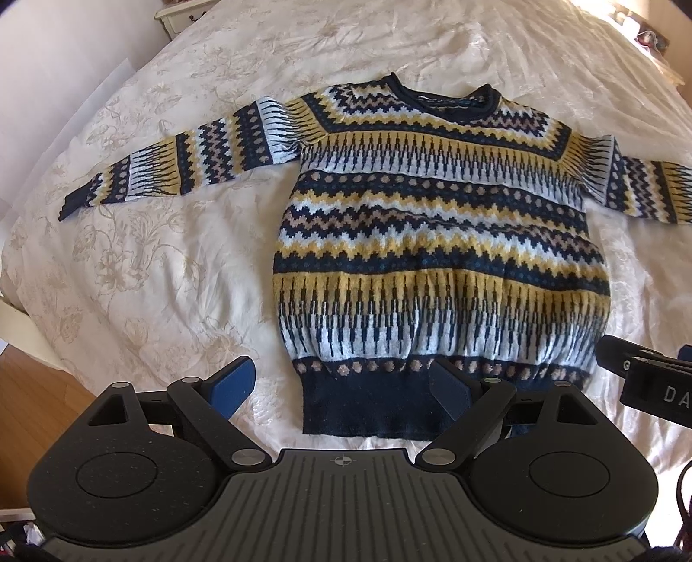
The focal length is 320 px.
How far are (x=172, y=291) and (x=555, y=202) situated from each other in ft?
1.641

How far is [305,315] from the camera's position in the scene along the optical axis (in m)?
0.314

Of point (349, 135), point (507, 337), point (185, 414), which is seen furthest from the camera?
point (349, 135)

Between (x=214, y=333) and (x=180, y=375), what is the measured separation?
67 mm

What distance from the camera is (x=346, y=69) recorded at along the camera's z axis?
0.471 meters

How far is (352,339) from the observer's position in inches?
12.33

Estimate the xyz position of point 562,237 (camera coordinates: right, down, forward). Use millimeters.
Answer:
(263, -64, 318)

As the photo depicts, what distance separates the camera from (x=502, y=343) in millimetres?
295

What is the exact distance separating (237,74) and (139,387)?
0.564 metres

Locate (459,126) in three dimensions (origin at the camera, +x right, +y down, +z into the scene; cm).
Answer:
(16.9, -23.9, 40.3)

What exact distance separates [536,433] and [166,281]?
15.32 inches

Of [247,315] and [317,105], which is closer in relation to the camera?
[247,315]

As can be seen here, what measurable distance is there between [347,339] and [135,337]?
262mm

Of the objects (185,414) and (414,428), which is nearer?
(185,414)

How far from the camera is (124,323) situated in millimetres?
341

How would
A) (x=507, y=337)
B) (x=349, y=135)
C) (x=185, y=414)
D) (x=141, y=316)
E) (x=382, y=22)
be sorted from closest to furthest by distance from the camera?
1. (x=185, y=414)
2. (x=507, y=337)
3. (x=141, y=316)
4. (x=349, y=135)
5. (x=382, y=22)

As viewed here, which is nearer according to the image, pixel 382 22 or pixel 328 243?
pixel 328 243

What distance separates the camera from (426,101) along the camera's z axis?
0.432 metres

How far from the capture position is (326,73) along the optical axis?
47.0 cm

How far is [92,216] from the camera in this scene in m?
0.361

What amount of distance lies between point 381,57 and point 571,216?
0.433 m

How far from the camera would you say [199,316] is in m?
0.344

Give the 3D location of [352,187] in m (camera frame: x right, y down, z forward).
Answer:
(0.011, -0.123, 0.372)
